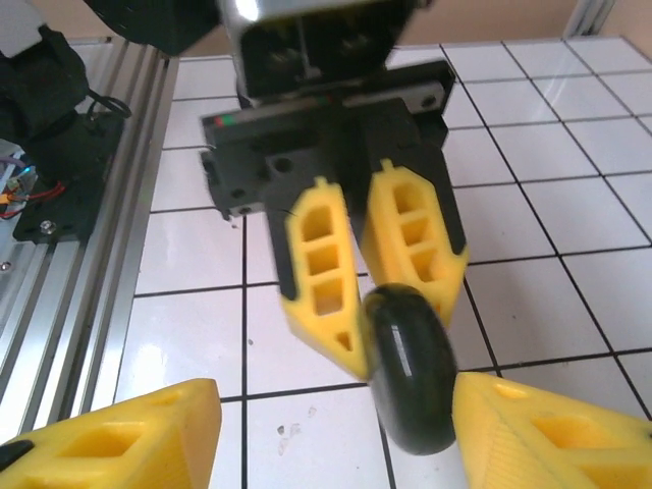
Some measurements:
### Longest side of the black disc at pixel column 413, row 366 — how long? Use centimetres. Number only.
4.5

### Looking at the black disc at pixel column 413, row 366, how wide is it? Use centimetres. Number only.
2.4

